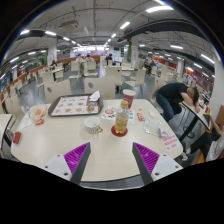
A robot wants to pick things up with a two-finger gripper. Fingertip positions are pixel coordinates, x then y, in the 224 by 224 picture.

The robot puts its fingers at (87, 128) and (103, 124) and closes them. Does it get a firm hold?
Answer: No

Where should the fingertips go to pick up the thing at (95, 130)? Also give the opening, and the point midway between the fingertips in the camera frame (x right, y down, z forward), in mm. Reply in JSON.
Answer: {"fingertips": [[84, 127], [100, 125]], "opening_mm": 90, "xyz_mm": [-106, 79, 449]}

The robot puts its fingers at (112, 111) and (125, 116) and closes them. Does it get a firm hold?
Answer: No

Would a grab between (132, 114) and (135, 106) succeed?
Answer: No

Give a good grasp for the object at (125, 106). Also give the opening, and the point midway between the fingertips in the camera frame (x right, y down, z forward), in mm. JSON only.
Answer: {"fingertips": [[117, 105], [129, 110]], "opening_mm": 57, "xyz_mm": [48, -16, 382]}

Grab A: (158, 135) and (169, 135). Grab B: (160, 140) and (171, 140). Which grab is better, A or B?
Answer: A

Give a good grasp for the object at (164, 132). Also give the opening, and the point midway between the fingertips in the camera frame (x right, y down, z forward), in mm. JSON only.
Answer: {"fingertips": [[157, 130], [169, 136]], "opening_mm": 87, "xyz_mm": [306, 134, 446]}

